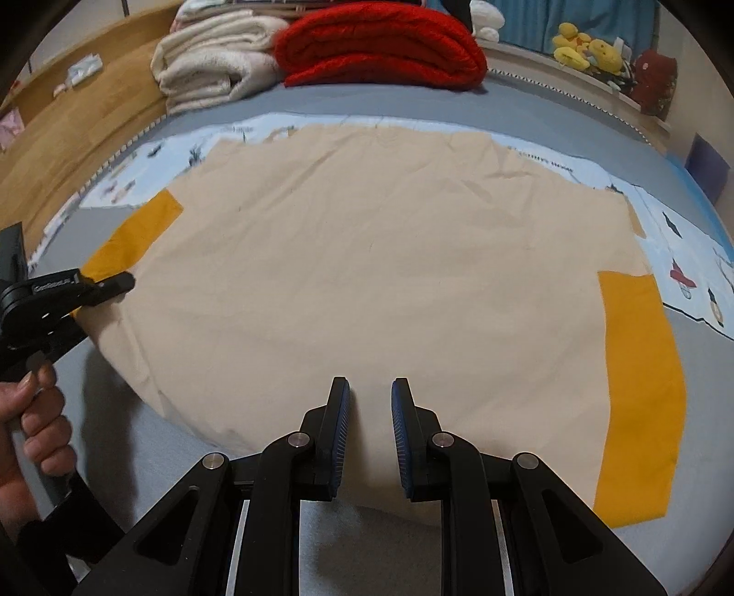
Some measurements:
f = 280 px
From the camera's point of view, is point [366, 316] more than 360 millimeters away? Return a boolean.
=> false
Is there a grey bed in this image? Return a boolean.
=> true
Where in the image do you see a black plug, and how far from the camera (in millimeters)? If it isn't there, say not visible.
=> not visible
